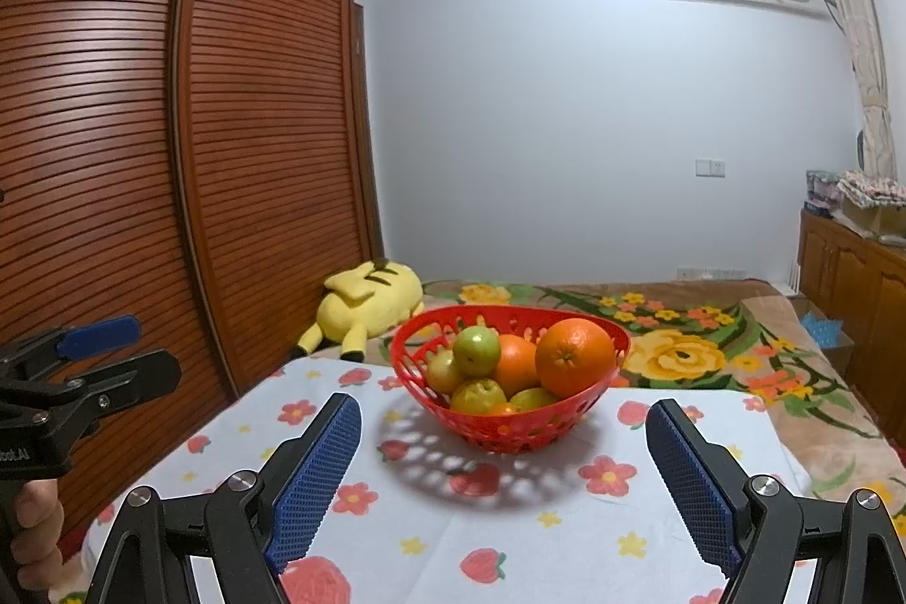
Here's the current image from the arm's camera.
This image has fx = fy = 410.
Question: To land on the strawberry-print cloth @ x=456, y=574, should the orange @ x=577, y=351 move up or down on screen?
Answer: Down

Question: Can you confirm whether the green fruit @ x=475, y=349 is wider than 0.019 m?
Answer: Yes

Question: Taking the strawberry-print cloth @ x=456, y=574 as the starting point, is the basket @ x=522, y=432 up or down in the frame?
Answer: Up

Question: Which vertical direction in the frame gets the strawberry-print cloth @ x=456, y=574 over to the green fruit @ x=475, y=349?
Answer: Up

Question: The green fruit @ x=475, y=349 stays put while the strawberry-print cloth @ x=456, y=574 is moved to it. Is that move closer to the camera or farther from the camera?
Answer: Farther

